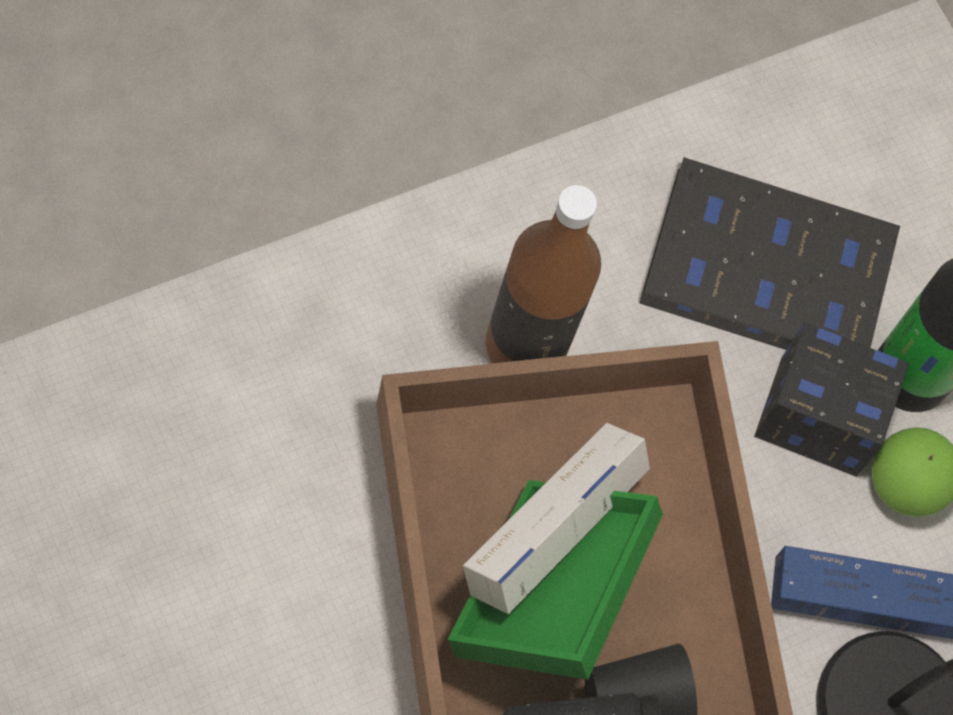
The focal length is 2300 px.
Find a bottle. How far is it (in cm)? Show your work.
Position in the image: (546, 284)
Endpoints: (507, 264), (592, 293)
Size in the image = √((592 - 507)² + (293 - 264)²) = 90 px
True size ≈ 7.4 cm
Depth = focal length × true size / size in the image = 2300 × 7.4 / 90 = 189.1 cm
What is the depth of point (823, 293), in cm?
211.3
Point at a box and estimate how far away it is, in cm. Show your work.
Position in the image: (831, 400)
Endpoints: (810, 458), (855, 342)
Size in the image = √((855 - 810)² + (458 - 342)²) = 124 px
True size ≈ 11.5 cm
Depth = focal length × true size / size in the image = 2300 × 11.5 / 124 = 213.3 cm
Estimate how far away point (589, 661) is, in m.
1.867
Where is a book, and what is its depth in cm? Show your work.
Position in the image: (767, 260)
Endpoints: (661, 230), (881, 300)
Size in the image = √((881 - 661)² + (300 - 230)²) = 231 px
True size ≈ 21.3 cm
Depth = focal length × true size / size in the image = 2300 × 21.3 / 231 = 212.1 cm
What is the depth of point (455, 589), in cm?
199.5
